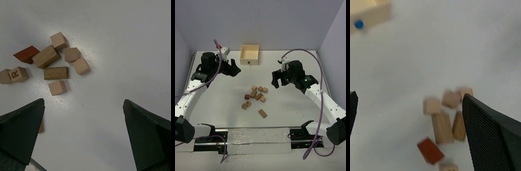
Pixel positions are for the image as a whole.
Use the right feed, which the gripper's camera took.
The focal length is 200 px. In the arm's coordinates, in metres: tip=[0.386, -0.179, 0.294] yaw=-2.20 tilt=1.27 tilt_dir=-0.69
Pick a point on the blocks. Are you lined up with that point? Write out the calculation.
Blocks: at (442, 127)
Going straight down, the gripper lands at: (384, 130)
Gap right in the picture ≈ 0.114 m
Gap up in the picture ≈ 0.009 m
Picture right, in the arm's axes = (cos(yaw), sin(yaw)) = (cos(-2.20), sin(-2.20)) = (-0.589, -0.808)
Picture up, in the arm's axes = (-sin(yaw), cos(yaw)) = (0.808, -0.589)
Move = gap right × picture right + gap up × picture up = 0.114 × (-0.589, -0.808) + 0.009 × (0.808, -0.589) = (-0.060, -0.097) m
Goal = tip + move = (0.386, -0.179) + (-0.060, -0.097) = (0.326, -0.276) m
Distance to move = √((-0.060)² + (-0.097)²) = 0.114 m
Lined up (within 0.02 m)? 0.114 ≥ 0.02, so no
